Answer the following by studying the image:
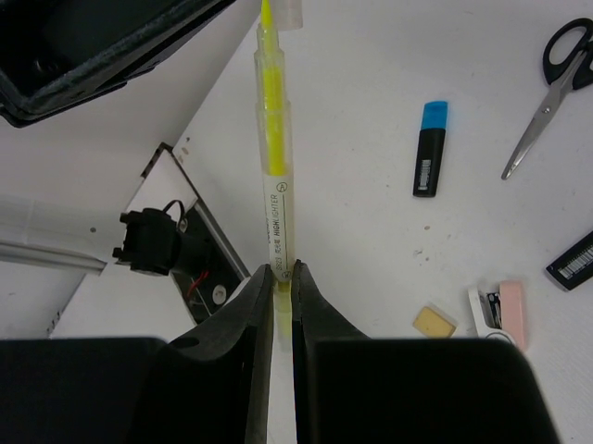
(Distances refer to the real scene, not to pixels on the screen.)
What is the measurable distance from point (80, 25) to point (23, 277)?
895 mm

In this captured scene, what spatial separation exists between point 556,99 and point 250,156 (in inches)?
15.98

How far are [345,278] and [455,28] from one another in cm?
31.4

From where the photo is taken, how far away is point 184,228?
0.65 meters

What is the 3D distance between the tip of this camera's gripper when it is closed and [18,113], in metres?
0.10

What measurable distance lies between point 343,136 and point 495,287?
25.9 cm

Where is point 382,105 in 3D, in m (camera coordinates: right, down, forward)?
(0.104, -0.147, 0.451)

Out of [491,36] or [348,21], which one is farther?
[348,21]

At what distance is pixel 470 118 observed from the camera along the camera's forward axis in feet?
1.24

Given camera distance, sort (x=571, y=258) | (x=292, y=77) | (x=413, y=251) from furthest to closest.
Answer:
(x=292, y=77), (x=413, y=251), (x=571, y=258)

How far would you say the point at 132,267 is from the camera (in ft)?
1.56

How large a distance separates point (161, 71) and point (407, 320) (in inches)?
24.63

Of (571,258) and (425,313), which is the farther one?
(425,313)

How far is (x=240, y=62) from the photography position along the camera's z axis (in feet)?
2.22

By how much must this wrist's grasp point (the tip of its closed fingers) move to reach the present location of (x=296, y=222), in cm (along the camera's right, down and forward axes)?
(0.2, -2.2, 34.4)

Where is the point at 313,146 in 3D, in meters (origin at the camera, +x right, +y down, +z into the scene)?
(0.021, -0.108, 0.507)

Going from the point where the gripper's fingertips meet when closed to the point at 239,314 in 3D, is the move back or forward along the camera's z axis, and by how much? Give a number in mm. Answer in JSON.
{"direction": "back", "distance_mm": 58}

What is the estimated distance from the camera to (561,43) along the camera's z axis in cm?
33.8

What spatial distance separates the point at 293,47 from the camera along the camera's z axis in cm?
59.0

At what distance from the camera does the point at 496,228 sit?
1.104 feet

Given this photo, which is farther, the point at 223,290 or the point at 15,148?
the point at 15,148

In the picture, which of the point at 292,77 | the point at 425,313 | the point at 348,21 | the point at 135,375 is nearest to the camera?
the point at 135,375

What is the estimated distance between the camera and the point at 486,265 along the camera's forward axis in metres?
0.33

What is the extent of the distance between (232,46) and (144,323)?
56.0cm

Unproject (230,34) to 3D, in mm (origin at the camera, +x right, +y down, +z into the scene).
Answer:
(-133, -373, 713)

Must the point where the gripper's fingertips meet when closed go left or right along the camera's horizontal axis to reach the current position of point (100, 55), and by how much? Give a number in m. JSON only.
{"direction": "left", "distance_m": 0.047}

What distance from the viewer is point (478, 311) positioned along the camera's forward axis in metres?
0.31
